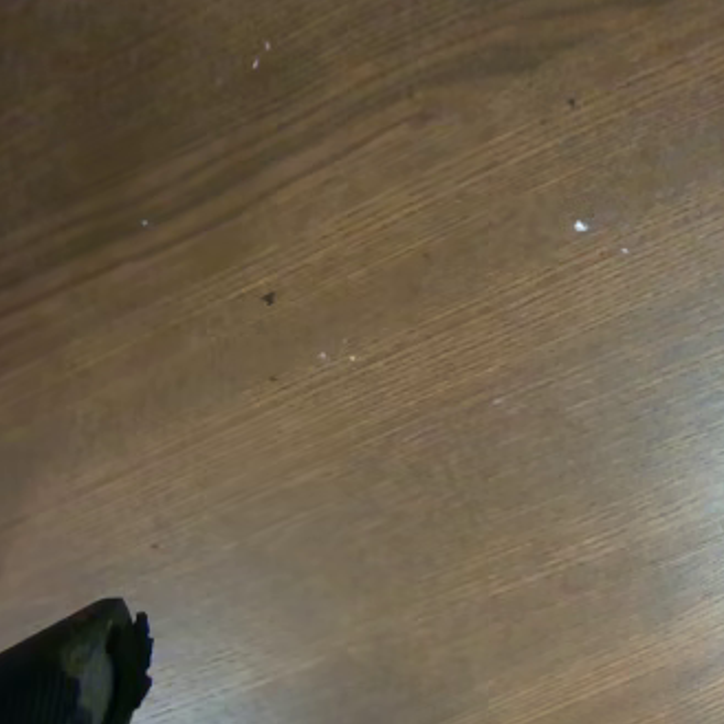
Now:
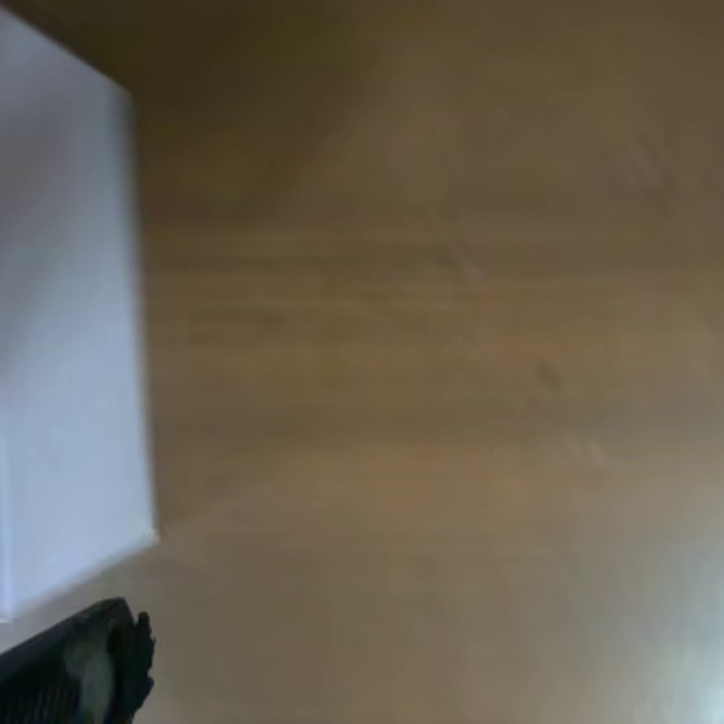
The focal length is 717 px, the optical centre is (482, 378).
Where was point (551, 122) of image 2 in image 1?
[153, 43]
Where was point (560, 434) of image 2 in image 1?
[304, 353]
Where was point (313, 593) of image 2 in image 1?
[152, 591]
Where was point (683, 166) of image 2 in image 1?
[303, 31]
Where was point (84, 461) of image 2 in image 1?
out of view
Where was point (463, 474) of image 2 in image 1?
[232, 428]
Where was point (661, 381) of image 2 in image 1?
[377, 261]
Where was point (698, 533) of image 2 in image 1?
[477, 394]
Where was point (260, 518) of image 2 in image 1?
[71, 544]
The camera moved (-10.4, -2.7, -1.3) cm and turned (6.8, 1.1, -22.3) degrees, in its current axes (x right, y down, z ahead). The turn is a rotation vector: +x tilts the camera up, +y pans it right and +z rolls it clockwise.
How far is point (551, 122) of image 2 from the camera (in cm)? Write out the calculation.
Same point in image 1: (153, 43)
Lens distortion: small
With the camera's turn undone = (153, 43) rotated by (-6.8, -1.1, 22.3) degrees = (284, 42)
Disparity in x = 284 - 551 = -267 px
Pixels from centre = 284 - 482 = -198 px
Depth = (focal length * move right - pixels from centre * move ahead) / disparity = (717 * (-10.4) - (-198) * (-1.3)) / (-267) = (-7456.8 - 257.4) / (-267) = -7714.2 / (-267) = 28.9 cm
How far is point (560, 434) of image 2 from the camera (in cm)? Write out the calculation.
Same point in image 1: (304, 353)
Lens distortion: small
With the camera's turn undone = (304, 353) rotated by (-6.8, -1.1, 22.3) degrees = (297, 368)
Disparity in x = 297 - 560 = -263 px
Pixels from centre = 297 - 482 = -185 px
Depth = (focal length * move right - pixels from centre * move ahead) / disparity = (717 * (-10.4) - (-185) * (-1.3)) / (-263) = (-7456.8 - 240.5) / (-263) = -7697.3 / (-263) = 29.3 cm
